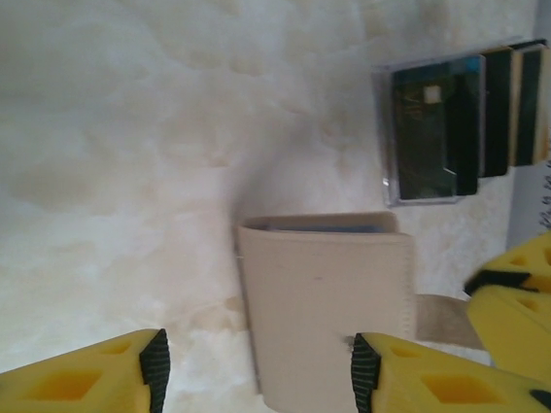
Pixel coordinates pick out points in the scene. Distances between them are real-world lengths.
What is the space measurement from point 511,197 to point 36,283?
68.6cm

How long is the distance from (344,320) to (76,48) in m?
0.144

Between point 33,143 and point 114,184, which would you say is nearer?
point 33,143

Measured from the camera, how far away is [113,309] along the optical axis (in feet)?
0.464

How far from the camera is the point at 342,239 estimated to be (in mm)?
153

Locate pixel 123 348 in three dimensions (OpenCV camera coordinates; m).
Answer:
(-0.032, 0.030, 0.079)

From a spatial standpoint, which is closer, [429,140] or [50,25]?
[50,25]

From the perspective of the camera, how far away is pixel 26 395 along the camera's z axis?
6.0cm

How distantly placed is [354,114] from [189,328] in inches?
6.62

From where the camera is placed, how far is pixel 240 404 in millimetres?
199

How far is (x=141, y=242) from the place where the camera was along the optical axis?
148mm

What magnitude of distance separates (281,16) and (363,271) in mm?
132

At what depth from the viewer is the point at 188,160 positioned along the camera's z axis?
0.525 ft

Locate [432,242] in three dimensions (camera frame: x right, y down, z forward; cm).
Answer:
(15.6, 3.6, 38.5)

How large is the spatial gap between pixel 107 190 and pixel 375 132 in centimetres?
19.8

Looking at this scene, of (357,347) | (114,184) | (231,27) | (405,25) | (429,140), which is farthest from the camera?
(405,25)

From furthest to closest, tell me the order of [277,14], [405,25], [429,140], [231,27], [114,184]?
1. [405,25]
2. [429,140]
3. [277,14]
4. [231,27]
5. [114,184]

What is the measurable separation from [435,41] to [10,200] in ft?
1.137

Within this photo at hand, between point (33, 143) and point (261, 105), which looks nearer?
point (33, 143)

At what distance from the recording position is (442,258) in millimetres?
413

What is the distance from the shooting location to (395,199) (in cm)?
29.7

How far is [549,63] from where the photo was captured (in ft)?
0.926

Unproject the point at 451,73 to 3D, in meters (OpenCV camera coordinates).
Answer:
(0.114, -0.086, 0.253)
